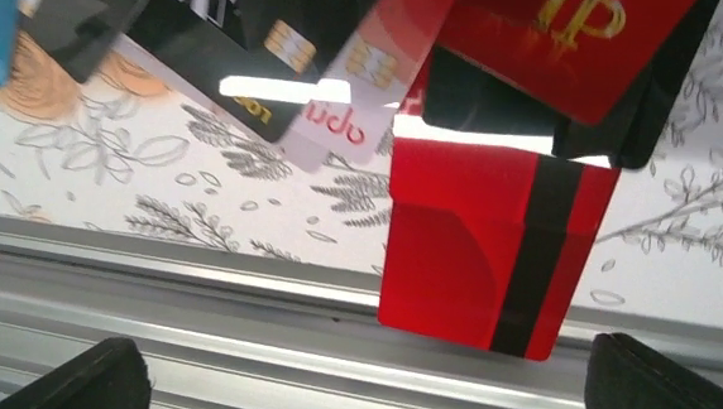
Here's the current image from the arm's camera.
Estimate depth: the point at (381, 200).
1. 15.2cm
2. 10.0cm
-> 1. 15.2cm
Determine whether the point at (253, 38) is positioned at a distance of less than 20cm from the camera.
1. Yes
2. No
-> 1. Yes
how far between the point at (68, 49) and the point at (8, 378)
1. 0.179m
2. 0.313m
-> 1. 0.179m
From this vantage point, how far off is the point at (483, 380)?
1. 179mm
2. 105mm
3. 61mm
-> 1. 179mm
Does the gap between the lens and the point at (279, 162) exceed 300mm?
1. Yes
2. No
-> 2. No
